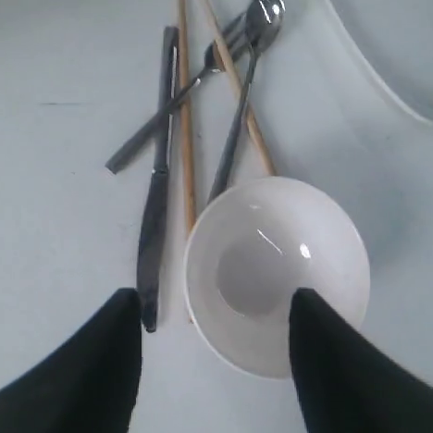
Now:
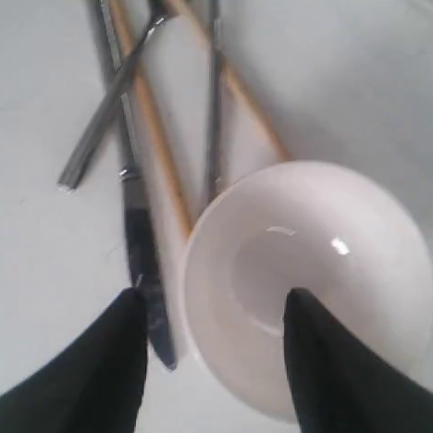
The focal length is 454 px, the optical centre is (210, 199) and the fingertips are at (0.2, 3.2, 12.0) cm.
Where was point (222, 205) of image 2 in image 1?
[220, 204]
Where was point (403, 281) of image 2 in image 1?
[348, 284]
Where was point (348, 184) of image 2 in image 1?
[319, 199]
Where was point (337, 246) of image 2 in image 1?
[303, 250]
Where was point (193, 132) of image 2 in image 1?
[213, 152]
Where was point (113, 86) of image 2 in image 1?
[164, 107]
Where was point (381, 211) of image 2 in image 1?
[339, 223]
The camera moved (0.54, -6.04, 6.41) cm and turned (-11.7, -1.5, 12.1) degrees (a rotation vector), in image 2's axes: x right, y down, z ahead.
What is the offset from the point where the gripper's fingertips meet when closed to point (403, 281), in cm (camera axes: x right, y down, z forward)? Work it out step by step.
In image 1: (348, 284)
Lens distortion: small
With the camera's turn undone = (348, 284) rotated by (11.7, 1.5, -12.1) degrees = (365, 159)
Disparity in y = 159 − 281 = -122 px
Pixels from centre = 159 − 199 = -40 px
Depth = (focal length × move down − pixels from centre × move ahead) ÷ disparity = (454 × (-6.04) − (-40) × 6.41) ÷ (-122) = (-2742.16 − (-256.4)) ÷ (-122) = -2485.76 ÷ (-122) = 20.4 cm
Right of the camera = (x − centre x) × depth ÷ focal length = (403 − 210) × 20.4 ÷ 454 = 8.7 cm
Down from the camera = (y − centre y) × depth ÷ focal length = (281 − 199) × 20.4 ÷ 454 = 3.7 cm
From the fingertips = (right, down, depth) − fingertips = (8.7, 3.7, 20.4) − (0.2, 3.2, 12.0) = (8.5, 0.5, 8.4) cm
Between the fingers? no
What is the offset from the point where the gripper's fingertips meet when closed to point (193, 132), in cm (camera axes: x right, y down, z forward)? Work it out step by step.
In image 1: (213, 152)
Lens distortion: small
With the camera's turn undone = (213, 152) rotated by (11.7, 1.5, -12.1) degrees = (205, 55)
Disparity in y = 55 − 132 = -77 px
Pixels from centre = 55 − 199 = -144 px
Depth = (focal length × move down − pixels from centre × move ahead) ÷ disparity = (454 × (-6.04) − (-144) × 6.41) ÷ (-77) = (-2742.16 − (-923.04)) ÷ (-77) = -1819.12 ÷ (-77) = 23.6 cm
Right of the camera = (x − centre x) × depth ÷ focal length = (193 − 210) × 23.6 ÷ 454 = -0.9 cm
Down from the camera = (y − centre y) × depth ÷ focal length = (132 − 199) × 23.6 ÷ 454 = -3.5 cm
From the fingertips = (right, down, depth) − fingertips = (-0.9, -3.5, 23.6) − (0.2, 3.2, 12.0) = (-1.1, -6.7, 11.6) cm
Between the fingers? no
